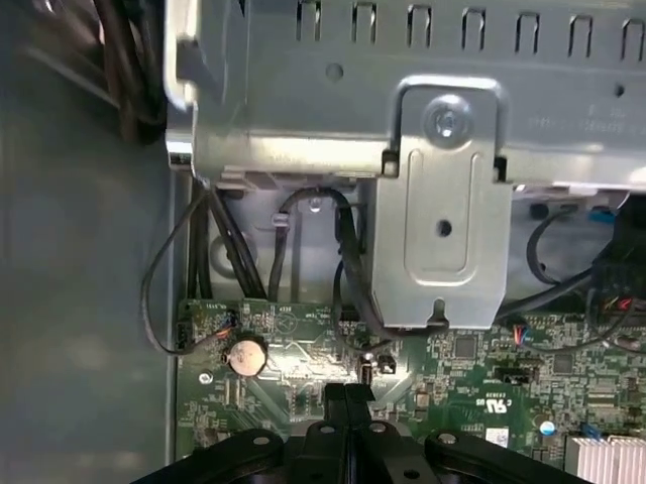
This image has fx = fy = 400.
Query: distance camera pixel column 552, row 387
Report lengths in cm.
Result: 23.2
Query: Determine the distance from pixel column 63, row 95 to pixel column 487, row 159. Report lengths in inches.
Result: 5.4
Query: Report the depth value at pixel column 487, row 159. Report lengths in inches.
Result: 5.5
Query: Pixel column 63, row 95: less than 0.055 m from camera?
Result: no
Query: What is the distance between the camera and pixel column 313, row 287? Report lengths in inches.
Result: 9.5
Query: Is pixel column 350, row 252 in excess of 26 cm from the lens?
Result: no
